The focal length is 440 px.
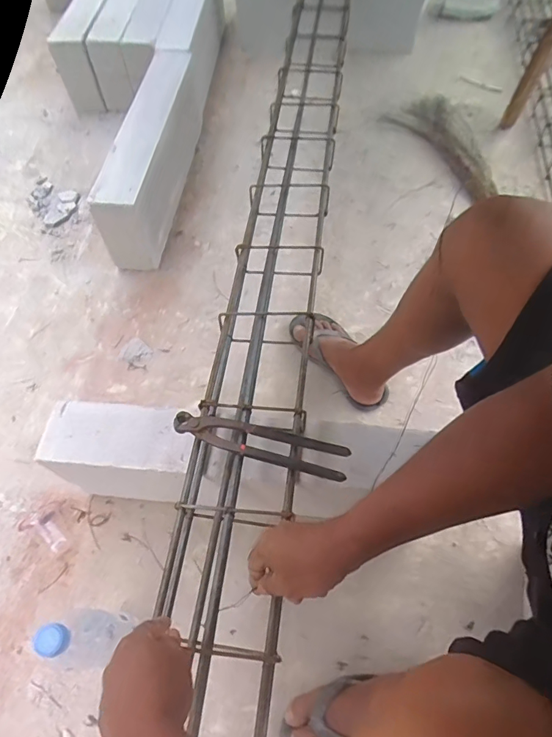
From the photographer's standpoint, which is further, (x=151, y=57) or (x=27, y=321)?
(x=151, y=57)

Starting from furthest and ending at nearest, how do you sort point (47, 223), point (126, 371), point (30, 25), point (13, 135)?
point (30, 25)
point (13, 135)
point (47, 223)
point (126, 371)

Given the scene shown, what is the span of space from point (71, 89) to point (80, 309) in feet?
2.85

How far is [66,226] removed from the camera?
1.18 meters

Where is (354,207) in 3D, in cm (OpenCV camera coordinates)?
(21.6, -44.3, 120.6)

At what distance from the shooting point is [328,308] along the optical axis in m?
0.97

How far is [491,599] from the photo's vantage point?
2.266ft

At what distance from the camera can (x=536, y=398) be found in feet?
1.12

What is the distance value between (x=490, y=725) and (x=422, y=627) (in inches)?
18.78

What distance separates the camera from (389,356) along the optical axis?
2.305ft

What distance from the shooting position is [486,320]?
0.50 meters

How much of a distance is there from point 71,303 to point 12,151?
0.70 m

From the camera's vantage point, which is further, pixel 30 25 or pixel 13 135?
pixel 30 25

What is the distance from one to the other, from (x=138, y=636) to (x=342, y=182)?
1110 millimetres

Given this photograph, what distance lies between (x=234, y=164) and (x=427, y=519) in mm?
1159

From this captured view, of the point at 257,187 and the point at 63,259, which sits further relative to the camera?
the point at 63,259

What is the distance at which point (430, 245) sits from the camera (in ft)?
3.49

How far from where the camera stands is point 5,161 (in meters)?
1.35

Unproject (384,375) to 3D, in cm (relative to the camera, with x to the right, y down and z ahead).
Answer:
(18.9, 1.2, 76.3)

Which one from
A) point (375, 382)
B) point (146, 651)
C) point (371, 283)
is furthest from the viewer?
point (371, 283)

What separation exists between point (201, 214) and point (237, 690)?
1059 mm

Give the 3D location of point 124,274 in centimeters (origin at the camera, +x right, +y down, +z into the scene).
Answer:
(-37.9, -23.4, 109.4)

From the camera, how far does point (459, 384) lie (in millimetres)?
573
